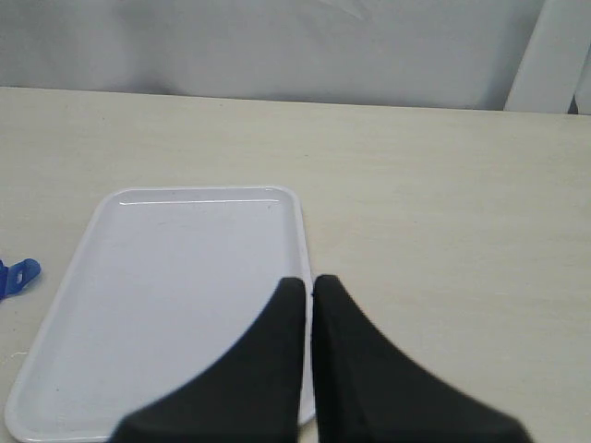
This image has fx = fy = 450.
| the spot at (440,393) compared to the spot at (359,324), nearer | the spot at (440,393) |
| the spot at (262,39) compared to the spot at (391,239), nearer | the spot at (391,239) |
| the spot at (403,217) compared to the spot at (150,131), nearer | the spot at (403,217) |
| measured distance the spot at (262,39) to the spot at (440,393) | 64.5 centimetres |
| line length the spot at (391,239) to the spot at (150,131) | 34.1 centimetres |
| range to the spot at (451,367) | 31.6 centimetres |
